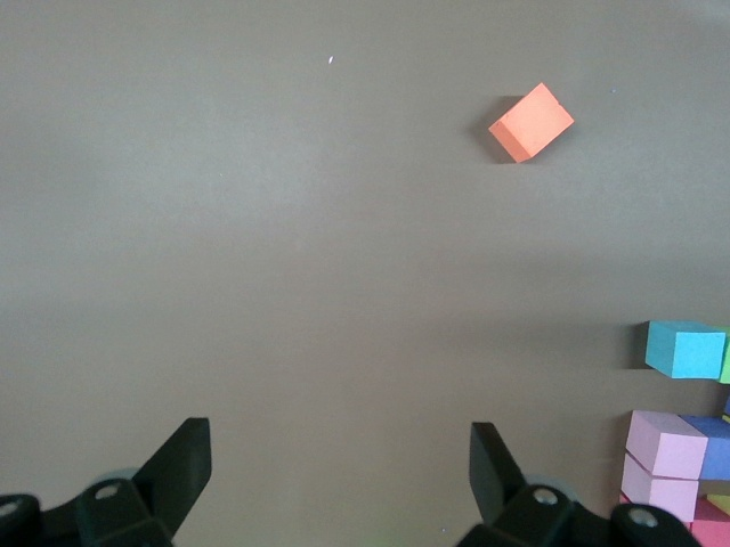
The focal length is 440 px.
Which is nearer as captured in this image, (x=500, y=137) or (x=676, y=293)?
(x=500, y=137)

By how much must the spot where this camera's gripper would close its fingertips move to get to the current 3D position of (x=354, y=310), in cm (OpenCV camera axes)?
(-1.0, -1.8, 44.9)

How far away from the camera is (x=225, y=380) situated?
2.089ft

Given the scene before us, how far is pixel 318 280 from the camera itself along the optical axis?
1.998ft

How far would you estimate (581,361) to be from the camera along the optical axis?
0.61 meters

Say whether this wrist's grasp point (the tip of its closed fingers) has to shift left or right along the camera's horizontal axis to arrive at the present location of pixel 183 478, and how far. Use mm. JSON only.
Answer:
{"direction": "left", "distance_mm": 44}

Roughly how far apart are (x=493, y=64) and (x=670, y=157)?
260 mm

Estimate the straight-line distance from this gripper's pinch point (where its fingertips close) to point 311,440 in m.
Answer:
0.52

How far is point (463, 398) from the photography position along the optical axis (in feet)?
2.06

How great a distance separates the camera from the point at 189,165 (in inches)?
23.29

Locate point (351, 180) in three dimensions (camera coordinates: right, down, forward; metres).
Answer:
(-0.022, -0.130, 0.587)

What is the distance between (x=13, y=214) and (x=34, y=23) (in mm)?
254

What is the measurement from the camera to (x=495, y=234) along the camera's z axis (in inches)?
23.24

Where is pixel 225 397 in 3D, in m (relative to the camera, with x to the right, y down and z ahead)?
(-0.208, 0.173, 0.641)

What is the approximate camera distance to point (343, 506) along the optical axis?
66.0cm

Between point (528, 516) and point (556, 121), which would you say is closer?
point (528, 516)

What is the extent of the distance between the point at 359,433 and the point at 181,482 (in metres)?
0.54

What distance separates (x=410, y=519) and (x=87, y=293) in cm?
57.6

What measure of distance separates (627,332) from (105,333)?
0.74m

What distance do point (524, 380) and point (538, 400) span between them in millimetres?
38

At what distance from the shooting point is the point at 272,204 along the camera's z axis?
1.954ft

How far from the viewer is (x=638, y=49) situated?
0.55 metres

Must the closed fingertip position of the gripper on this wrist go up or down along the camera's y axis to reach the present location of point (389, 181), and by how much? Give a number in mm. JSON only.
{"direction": "up", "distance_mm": 190}

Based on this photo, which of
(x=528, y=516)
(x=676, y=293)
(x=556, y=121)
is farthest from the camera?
(x=676, y=293)

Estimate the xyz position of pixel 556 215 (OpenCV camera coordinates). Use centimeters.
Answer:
(24.8, -8.3, 58.4)

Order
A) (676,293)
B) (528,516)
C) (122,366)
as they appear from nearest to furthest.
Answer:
(528,516)
(676,293)
(122,366)

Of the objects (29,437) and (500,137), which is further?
(29,437)
